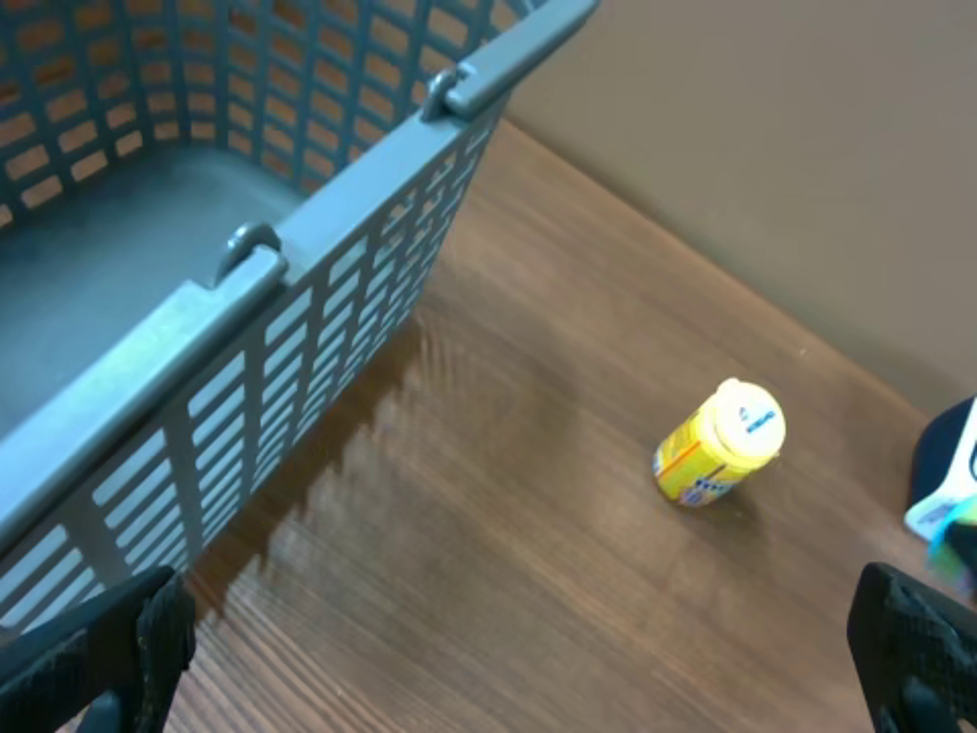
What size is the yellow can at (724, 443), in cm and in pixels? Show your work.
True size: about 10.8 cm
Edges: (667, 498), (773, 397)
Size in the image = sqrt((773 - 667)^2 + (498 - 397)^2) = 146 px
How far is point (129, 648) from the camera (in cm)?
8.1
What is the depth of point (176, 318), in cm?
14.8
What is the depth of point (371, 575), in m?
0.401
